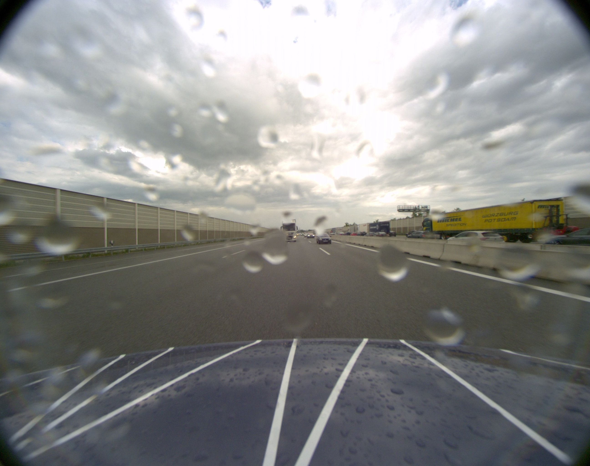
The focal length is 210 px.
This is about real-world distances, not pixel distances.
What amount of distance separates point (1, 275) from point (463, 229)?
3926 cm

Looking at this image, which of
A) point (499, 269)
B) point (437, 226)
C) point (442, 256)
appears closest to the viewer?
point (499, 269)

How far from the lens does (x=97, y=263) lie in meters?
13.9

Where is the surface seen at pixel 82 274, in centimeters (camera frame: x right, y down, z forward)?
(-991, 184, 962)

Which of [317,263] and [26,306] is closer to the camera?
[26,306]

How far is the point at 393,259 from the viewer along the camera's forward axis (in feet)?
37.4

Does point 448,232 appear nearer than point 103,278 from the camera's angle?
No

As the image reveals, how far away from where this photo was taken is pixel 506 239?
14.3m

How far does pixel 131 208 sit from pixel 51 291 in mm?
21095

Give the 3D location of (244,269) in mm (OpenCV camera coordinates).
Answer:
(-2439, 1621, 9825)

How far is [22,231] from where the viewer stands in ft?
47.1

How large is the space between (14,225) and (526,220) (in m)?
40.5

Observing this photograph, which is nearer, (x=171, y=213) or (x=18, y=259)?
(x=18, y=259)

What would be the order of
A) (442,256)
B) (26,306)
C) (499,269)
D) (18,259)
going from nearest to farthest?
1. (26,306)
2. (499,269)
3. (442,256)
4. (18,259)

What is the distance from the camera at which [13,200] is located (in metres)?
14.1

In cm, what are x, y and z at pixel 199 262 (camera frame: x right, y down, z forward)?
(-597, 169, 1282)

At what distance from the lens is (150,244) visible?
24.5 meters

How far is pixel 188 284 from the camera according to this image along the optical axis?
7.04 m

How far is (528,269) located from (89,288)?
14.1m

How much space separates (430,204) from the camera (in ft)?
180

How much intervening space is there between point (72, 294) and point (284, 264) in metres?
7.58

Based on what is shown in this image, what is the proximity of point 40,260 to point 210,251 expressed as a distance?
38.5ft

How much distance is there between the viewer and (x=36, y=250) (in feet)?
49.7
